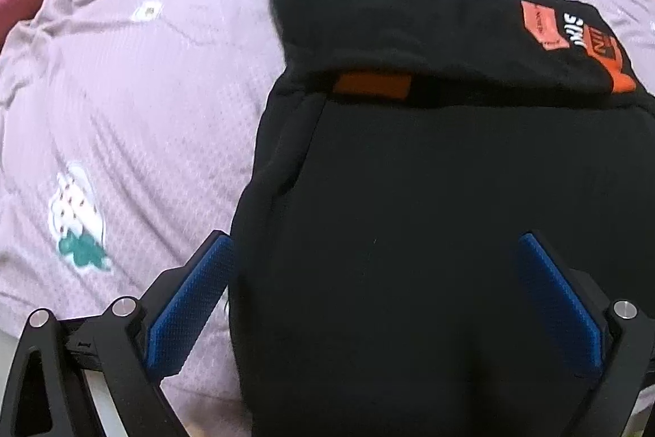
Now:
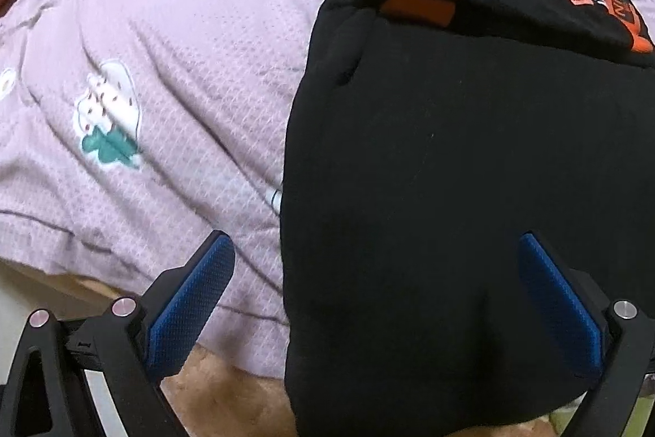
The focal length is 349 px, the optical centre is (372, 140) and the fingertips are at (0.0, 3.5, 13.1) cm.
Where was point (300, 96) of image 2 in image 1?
[243, 209]
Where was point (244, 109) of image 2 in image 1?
[193, 224]
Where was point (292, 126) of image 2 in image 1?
[236, 240]
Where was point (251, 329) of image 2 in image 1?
[220, 409]
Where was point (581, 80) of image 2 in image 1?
[551, 142]
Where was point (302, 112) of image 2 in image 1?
[245, 226]
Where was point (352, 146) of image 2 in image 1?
[293, 260]
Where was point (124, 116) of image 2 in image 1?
[90, 223]
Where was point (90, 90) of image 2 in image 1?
[61, 191]
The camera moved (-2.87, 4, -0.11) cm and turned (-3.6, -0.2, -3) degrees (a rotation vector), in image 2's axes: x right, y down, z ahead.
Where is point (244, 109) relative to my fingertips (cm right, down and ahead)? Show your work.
Same point in image 1: (193, 224)
Lens distortion: too large to triangulate
Depth by eye ≈ 15.2 cm
Right of the camera ≈ -5.9 cm
Down from the camera ≈ -1.4 cm
Offset = (right, down, depth) - fingertips = (-5.9, -1.4, 15.2) - (0.0, 3.5, 13.1) = (-5.9, -4.9, 2.1) cm
Would closing now pinch that exact spot? no
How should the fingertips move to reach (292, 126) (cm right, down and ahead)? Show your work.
Same point in image 1: (236, 240)
Lens distortion: too large to triangulate
Depth by eye ≈ 13.8 cm
Right of the camera = (x - centre x) · depth / focal length = (292 - 372) · 13.8 / 349 = -3.2 cm
Down from the camera = (y - centre y) · depth / focal length = (126 - 140) · 13.8 / 349 = -0.6 cm
Offset = (right, down, depth) - fingertips = (-3.2, -0.6, 13.8) - (0.0, 3.5, 13.1) = (-3.2, -4.1, 0.7) cm
Would closing now pinch that exact spot? no
